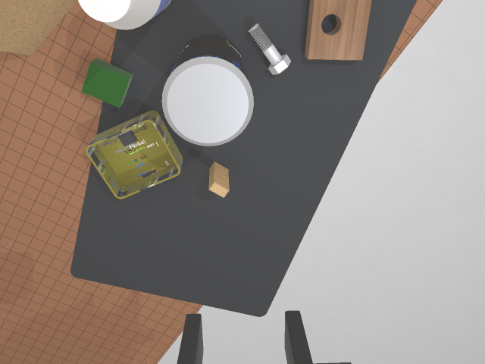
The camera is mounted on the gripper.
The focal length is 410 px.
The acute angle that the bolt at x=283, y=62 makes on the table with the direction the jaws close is 54°.
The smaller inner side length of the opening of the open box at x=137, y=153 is 0.06 m.
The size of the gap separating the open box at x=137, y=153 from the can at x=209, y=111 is 0.04 m.
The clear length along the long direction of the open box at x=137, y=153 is 0.07 m.
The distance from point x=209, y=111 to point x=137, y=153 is 0.17 m.
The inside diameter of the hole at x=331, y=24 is 0.02 m.
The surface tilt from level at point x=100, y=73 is 0°.
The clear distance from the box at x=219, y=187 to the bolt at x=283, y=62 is 0.11 m.
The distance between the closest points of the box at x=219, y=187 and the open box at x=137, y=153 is 0.03 m.
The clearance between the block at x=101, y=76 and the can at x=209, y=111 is 0.04 m.
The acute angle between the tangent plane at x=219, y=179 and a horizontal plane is 90°.
